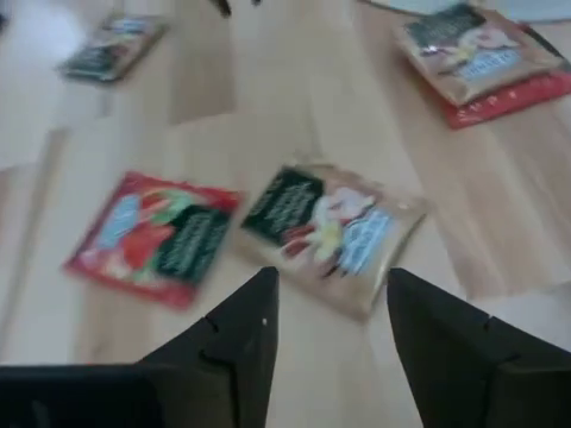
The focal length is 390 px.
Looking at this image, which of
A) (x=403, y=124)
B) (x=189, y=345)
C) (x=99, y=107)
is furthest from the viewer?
(x=99, y=107)

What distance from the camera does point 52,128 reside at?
0.27m

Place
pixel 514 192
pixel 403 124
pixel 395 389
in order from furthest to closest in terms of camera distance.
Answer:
1. pixel 403 124
2. pixel 514 192
3. pixel 395 389

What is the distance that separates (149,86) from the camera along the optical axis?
0.27m

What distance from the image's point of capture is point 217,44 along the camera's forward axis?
11.17 inches

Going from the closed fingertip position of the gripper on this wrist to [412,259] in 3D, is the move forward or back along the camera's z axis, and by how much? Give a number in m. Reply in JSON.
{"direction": "forward", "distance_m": 0.060}

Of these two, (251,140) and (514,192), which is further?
(251,140)

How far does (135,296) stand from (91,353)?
0.03 m

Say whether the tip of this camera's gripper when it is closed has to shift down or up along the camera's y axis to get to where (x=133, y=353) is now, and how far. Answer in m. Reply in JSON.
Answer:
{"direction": "down", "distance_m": 0.043}

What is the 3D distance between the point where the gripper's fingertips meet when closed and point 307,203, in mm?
86

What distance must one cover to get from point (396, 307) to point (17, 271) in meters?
0.21

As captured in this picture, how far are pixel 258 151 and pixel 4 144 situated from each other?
0.19 m

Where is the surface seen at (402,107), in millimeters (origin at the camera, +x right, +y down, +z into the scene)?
(66, -60, 217)

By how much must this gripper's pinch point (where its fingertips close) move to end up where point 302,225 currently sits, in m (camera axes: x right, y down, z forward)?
(-0.005, -0.014, 0.077)

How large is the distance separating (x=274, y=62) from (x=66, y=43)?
0.634 ft

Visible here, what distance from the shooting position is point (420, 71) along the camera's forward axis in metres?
0.22

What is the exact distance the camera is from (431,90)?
0.719 ft

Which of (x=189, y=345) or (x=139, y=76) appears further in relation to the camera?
(x=139, y=76)

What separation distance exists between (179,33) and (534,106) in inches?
9.90

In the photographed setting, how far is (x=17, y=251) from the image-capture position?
21.7 cm

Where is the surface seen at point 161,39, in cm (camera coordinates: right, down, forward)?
(-9.6, -13.5, 30.1)

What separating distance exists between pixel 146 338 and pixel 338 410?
3.53 inches

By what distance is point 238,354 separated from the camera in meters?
0.06

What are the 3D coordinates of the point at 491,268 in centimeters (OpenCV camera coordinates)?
(8.7, 2.3, 16.0)

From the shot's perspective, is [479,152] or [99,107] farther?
[99,107]

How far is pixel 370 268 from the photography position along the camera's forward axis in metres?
0.17

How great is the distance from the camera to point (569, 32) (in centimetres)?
22.2
